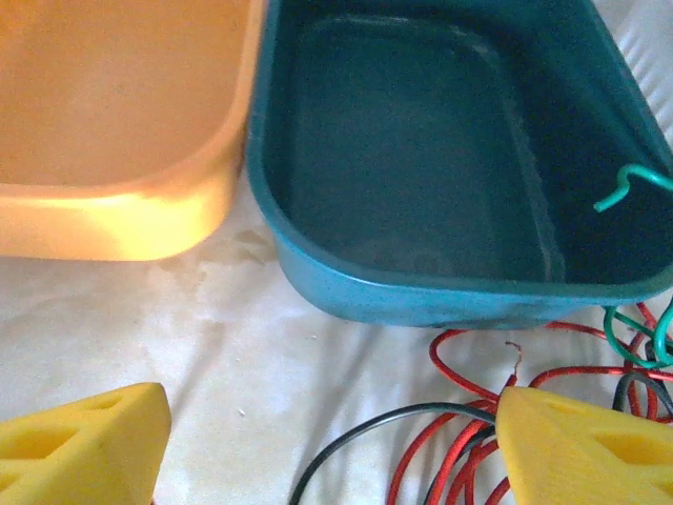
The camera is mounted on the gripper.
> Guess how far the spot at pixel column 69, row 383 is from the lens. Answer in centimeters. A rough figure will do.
16 centimeters, roughly.
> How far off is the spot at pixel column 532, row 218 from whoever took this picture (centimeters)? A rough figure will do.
About 22 centimeters from the camera.
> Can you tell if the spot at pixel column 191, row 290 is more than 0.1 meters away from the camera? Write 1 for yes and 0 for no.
1
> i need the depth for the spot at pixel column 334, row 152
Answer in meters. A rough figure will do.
Estimated at 0.23 meters.
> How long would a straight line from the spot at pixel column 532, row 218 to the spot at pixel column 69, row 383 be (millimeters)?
About 228 millimeters, straight-line.
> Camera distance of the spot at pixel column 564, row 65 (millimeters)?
Depth: 221 millimeters.
